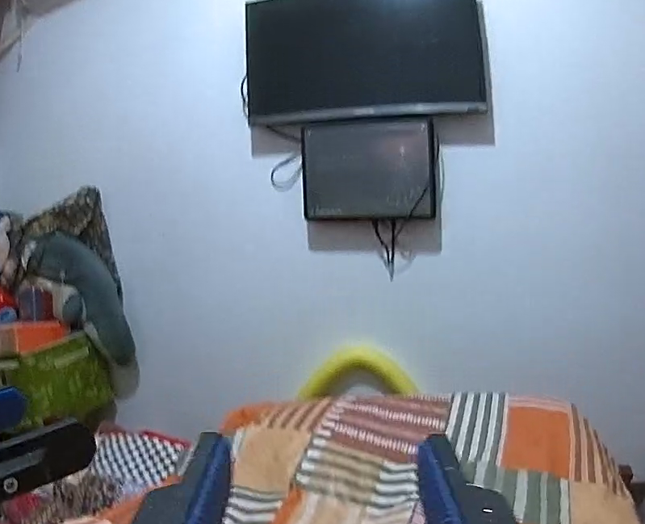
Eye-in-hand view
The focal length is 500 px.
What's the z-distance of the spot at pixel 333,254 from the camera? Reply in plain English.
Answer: Looking through the camera, the spot at pixel 333,254 is about 1.56 metres away.
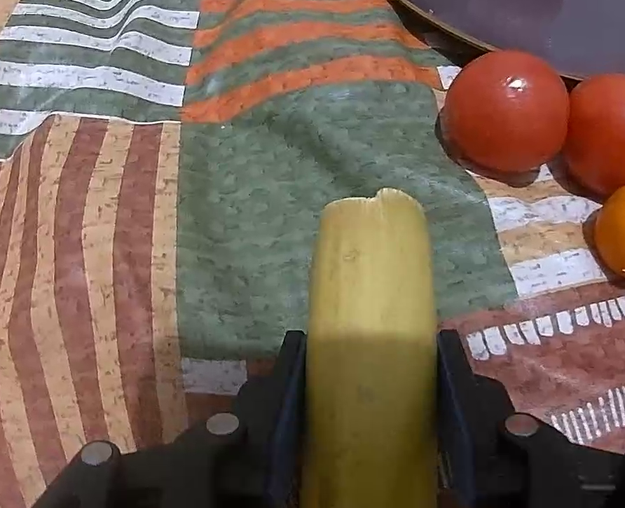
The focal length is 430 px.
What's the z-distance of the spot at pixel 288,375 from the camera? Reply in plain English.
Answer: Looking through the camera, the spot at pixel 288,375 is about 0.10 metres away.
